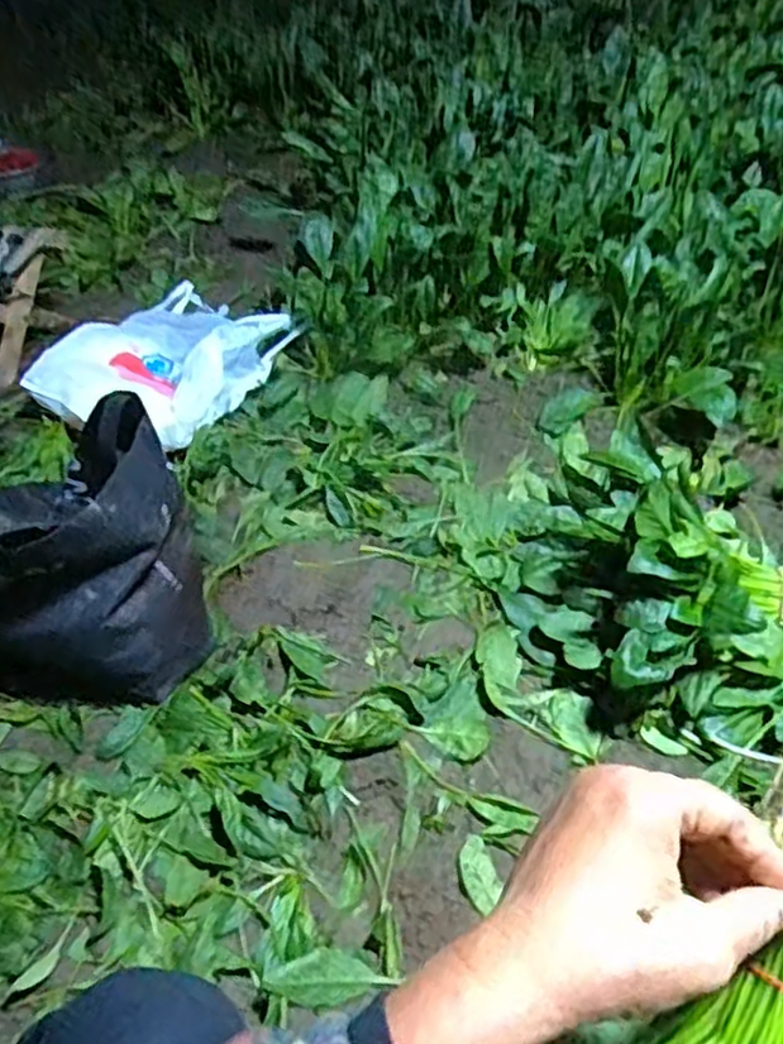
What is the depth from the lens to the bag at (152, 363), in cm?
121.5
